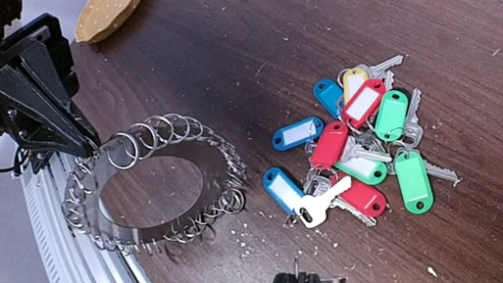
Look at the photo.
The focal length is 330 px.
Operator: After turning this image 90 degrees to the right, is the yellow plate at pixel column 110, row 6 in the bottom or top half?
Robot: Top
Operator: The yellow plate at pixel column 110, row 6 sits toward which compass direction, west or east, if this photo was taken with the camera level and looking north?
Robot: West
Operator: Bucketing x into two bins where bin 0 is the left half, which does the blue tag at pixel column 328, row 92 fall in, column 0 or column 1?
Robot: Column 1
